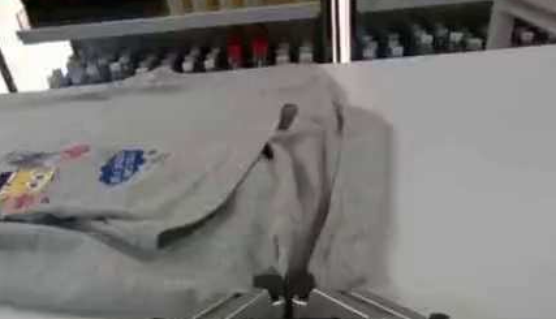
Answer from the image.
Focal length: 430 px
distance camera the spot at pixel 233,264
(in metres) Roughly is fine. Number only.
0.23
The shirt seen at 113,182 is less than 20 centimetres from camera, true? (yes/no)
No
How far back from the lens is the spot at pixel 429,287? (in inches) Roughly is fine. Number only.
8
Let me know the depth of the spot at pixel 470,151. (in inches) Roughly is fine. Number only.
13
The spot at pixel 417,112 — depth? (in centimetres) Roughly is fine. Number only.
39
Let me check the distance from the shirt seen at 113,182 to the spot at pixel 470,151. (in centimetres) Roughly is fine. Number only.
27
